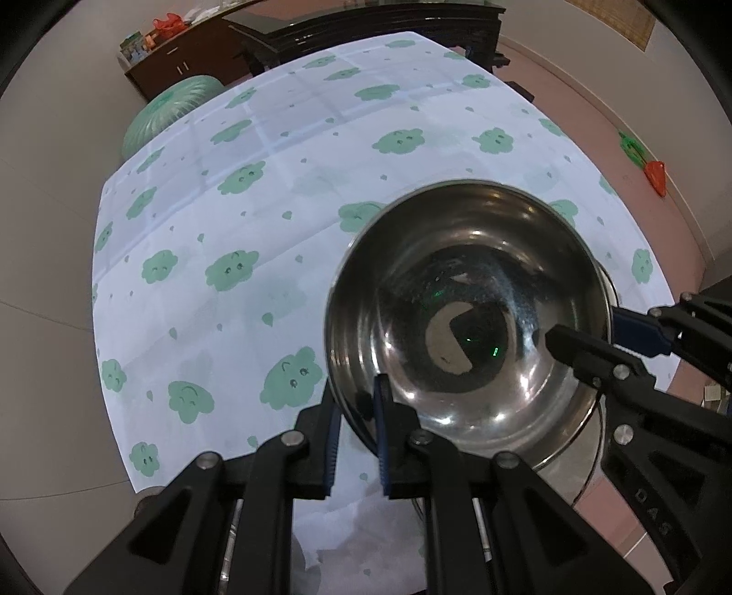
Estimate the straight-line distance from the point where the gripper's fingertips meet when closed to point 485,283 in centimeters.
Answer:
8.6

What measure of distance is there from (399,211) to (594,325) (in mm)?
110

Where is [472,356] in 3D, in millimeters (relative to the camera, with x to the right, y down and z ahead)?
(62, 24, 140)

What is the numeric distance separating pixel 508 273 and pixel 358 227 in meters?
0.172

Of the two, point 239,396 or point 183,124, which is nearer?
point 239,396

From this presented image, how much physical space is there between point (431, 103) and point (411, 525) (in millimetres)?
509

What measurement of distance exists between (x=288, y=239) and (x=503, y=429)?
25.3 centimetres

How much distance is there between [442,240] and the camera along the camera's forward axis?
0.130 metres

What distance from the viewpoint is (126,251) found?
0.311m

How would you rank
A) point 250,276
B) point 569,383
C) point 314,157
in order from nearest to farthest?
point 569,383 < point 250,276 < point 314,157

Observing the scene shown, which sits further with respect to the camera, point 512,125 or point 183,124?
point 183,124

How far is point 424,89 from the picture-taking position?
31.9 cm

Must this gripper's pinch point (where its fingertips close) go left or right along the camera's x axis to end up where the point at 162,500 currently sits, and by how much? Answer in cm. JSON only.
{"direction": "left", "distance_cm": 4.9}

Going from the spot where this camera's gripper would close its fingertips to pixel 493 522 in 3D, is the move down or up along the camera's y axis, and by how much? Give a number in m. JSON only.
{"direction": "down", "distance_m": 0.021}

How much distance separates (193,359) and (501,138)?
0.461m

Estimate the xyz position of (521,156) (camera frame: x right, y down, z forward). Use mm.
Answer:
(211, -201, 273)

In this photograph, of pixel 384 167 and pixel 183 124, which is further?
pixel 183 124

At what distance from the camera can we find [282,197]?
0.957 ft

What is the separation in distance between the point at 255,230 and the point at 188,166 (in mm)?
207

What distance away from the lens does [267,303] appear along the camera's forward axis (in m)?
0.263

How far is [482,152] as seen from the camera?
279 millimetres

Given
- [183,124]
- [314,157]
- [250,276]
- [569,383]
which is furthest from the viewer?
[183,124]

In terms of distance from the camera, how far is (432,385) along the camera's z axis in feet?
0.452

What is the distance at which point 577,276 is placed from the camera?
10.3cm

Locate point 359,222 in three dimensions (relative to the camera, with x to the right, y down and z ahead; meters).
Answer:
(0.003, -0.090, 0.273)

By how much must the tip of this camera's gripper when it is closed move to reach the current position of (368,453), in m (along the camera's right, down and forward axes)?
(0.011, 0.088, 0.092)

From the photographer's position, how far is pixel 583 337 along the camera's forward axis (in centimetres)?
9.0
